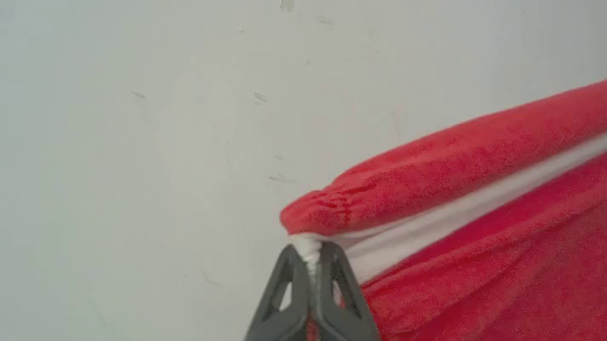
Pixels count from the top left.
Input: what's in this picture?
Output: Dark gripper fingers at the bottom edge are at the end of a folded red cloth with a white strip, and a scuffed pale surface is behind it.
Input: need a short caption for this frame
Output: A gripper pinching red and white fabric against a pale, marked surface.
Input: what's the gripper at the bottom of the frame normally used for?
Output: grasping and holding objects
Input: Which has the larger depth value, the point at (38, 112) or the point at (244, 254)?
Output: the point at (244, 254)
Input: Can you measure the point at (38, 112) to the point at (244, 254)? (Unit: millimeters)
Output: 267mm
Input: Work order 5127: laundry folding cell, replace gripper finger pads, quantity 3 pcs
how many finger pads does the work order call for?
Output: The work order calls for 3 pcs.
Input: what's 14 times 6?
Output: 84
